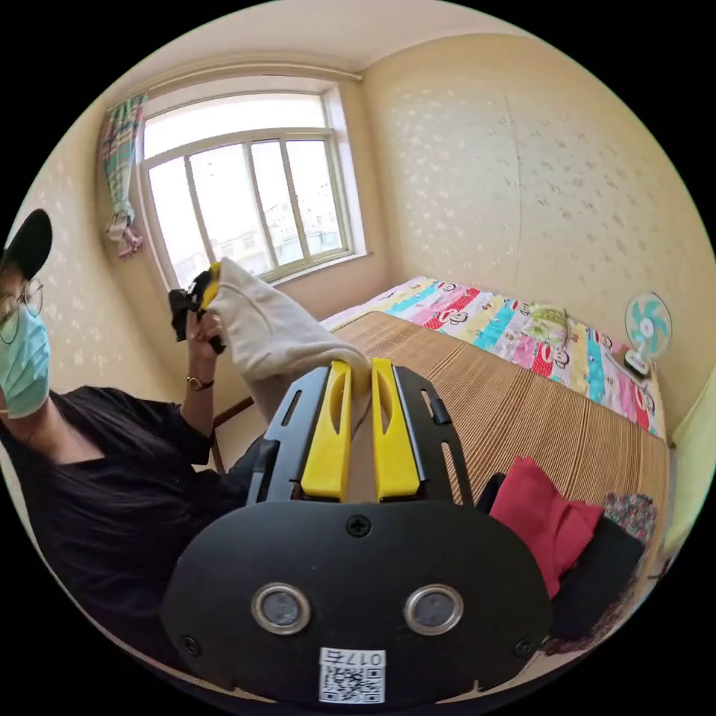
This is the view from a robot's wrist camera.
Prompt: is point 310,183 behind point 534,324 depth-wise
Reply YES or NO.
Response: YES.

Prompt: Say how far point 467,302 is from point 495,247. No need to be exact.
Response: Between point 467,302 and point 495,247, the distance is 48 cm.

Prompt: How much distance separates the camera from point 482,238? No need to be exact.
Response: From the lens, point 482,238 is about 119 cm away.

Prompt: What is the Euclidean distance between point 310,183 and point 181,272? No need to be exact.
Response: Between point 310,183 and point 181,272, the distance is 131 cm.

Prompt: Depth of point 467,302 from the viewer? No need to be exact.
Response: Seen from the camera, point 467,302 lies at a depth of 128 cm.

